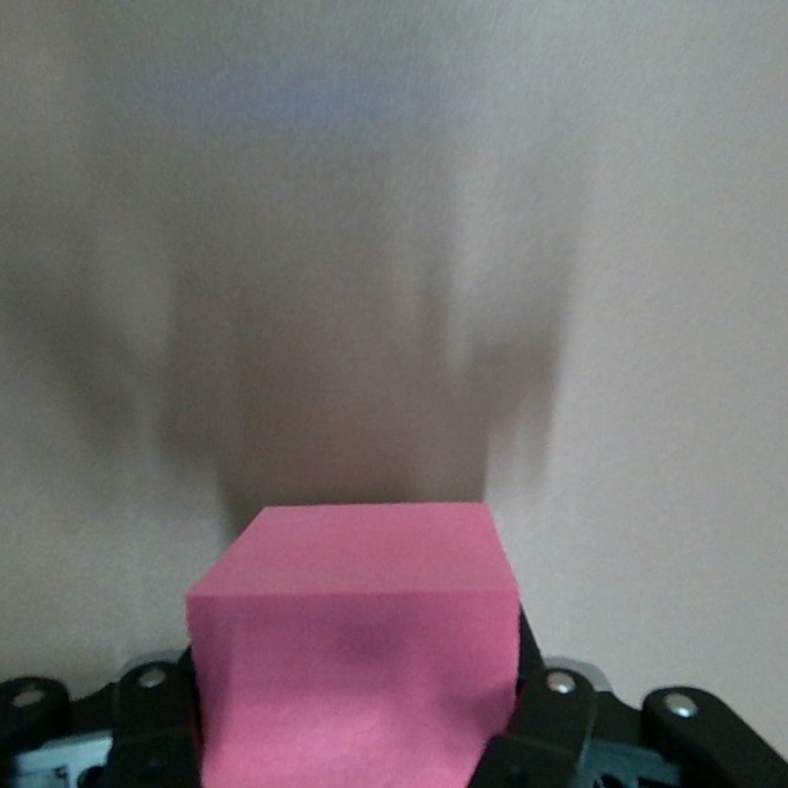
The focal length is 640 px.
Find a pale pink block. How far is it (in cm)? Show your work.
Position in the image: (355, 627)
Opposite edges: (192, 645), (517, 645)
Span in pixels = 517 - 192 = 325 px
Physical span ~ 5.8 cm
Depth = focal length * physical span / span in pixels = 640 * 5.8 / 325 = 11.4 cm
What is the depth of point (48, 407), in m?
0.16
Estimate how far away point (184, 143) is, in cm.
14.6
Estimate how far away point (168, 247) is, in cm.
15.1
